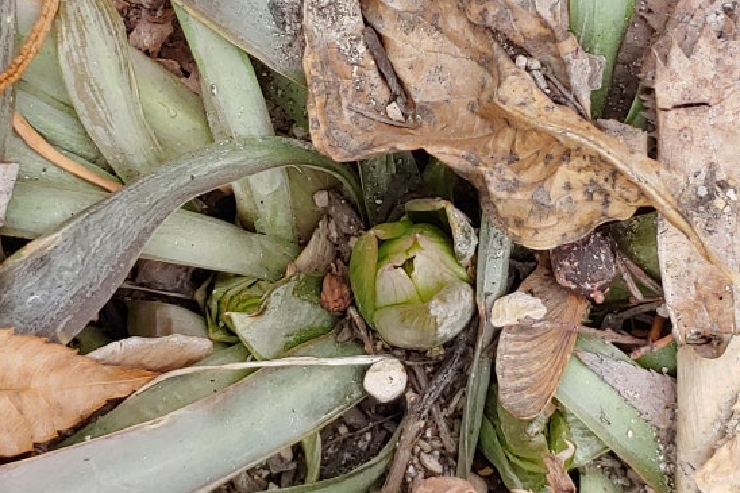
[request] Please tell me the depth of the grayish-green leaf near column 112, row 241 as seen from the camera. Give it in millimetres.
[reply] 279mm.
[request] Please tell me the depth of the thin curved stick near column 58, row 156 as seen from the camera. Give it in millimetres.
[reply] 288mm.
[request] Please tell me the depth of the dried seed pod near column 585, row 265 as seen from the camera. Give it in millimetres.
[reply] 290mm.
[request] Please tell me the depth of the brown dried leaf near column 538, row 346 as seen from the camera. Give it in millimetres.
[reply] 290mm.
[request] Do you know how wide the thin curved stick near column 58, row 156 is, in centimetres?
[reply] 0.3cm.
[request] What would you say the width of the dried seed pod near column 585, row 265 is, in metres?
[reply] 0.014m.
